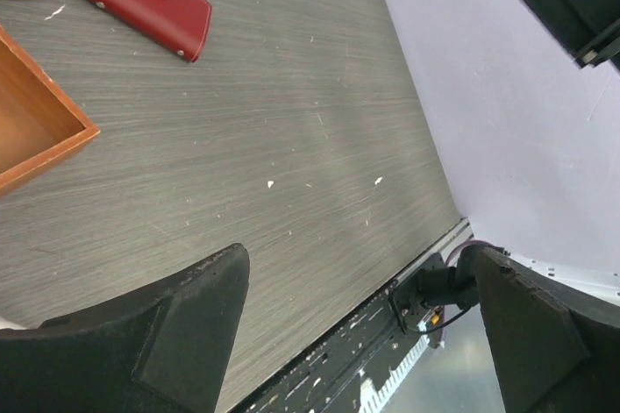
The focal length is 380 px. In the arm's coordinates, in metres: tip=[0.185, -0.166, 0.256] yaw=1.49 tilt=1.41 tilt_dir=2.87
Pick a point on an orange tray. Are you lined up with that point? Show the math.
Orange tray: at (45, 128)
Spot straight below the gripper: (111, 314)
Gap right in the picture ≈ -0.081 m
Gap up in the picture ≈ 0.121 m
Picture right, in the arm's axes = (cos(yaw), sin(yaw)) = (cos(1.49), sin(1.49)) = (0.081, 0.997)
Picture up, in the arm's axes = (-sin(yaw), cos(yaw)) = (-0.997, 0.081)
Move = gap right × picture right + gap up × picture up = -0.081 × (0.081, 0.997) + 0.121 × (-0.997, 0.081) = (-0.127, -0.071) m
New position = tip + move = (0.185, -0.166) + (-0.127, -0.071) = (0.058, -0.237) m
Length of the move = √((-0.127)² + (-0.071)²) = 0.145 m
Lined up (within 0.02 m)? 0.145 ≥ 0.02, so no
